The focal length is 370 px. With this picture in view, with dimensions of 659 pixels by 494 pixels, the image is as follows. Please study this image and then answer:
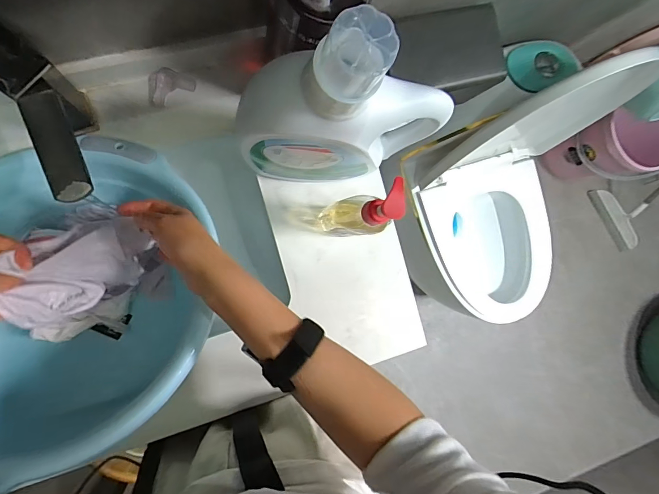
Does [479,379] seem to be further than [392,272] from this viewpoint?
Yes

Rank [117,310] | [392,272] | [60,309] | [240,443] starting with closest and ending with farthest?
[60,309] → [240,443] → [117,310] → [392,272]

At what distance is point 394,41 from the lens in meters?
0.255

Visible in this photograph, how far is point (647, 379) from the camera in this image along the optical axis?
1.958 m

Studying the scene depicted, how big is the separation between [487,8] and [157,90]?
51.0 centimetres

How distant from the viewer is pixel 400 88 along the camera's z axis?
0.327 m

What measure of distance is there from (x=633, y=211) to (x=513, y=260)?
766mm

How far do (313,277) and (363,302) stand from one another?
0.089m

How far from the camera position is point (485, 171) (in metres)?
1.147

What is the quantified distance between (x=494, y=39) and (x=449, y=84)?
97 millimetres

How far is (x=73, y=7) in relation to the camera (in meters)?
0.365

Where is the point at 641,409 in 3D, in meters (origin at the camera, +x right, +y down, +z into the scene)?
(1.626, 0.856, 2.130)

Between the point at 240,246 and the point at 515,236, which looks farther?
the point at 515,236

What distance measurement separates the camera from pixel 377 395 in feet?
0.999

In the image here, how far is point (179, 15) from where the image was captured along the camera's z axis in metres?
0.440

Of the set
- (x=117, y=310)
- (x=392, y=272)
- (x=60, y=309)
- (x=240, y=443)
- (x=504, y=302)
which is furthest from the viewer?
(x=504, y=302)

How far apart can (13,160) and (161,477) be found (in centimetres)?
44.2

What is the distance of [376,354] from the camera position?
580mm

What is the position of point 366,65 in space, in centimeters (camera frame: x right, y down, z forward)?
(2.4, -12.3, 25.9)

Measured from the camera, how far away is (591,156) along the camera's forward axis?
138.1 centimetres

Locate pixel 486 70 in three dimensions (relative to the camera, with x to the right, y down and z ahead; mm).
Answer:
(236, -268, 595)

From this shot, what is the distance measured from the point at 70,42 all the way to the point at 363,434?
0.509 metres
